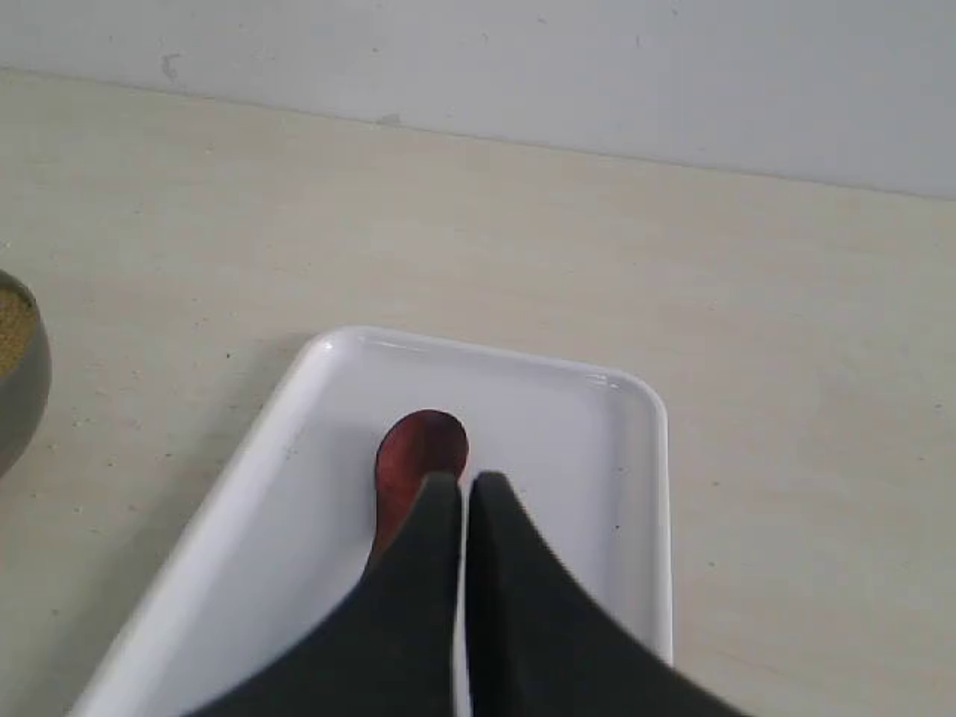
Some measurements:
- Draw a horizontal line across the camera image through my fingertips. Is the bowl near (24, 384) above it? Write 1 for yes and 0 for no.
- 1
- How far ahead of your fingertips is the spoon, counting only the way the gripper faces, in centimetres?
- 20.6 centimetres
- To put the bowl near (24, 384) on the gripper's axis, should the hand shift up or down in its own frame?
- down
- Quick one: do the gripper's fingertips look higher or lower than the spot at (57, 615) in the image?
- higher
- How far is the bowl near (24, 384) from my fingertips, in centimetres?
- 25.5 centimetres
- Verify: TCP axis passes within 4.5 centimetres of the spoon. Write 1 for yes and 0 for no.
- 0
